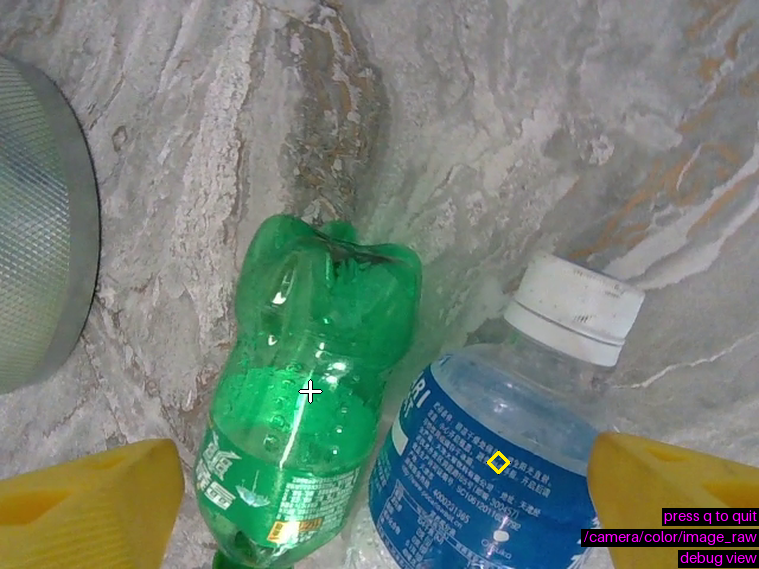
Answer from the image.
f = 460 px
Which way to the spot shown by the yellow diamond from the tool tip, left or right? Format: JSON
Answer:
{"value": "right"}
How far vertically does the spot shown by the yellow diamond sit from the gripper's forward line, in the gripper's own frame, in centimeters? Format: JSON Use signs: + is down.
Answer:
{"down_cm": 1}
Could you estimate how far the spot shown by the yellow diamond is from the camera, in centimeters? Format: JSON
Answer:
{"value_cm": 10}
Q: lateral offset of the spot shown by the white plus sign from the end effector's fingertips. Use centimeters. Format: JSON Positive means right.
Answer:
{"right_cm": -2}
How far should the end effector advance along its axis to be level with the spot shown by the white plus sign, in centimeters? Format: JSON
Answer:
{"value_cm": 4}
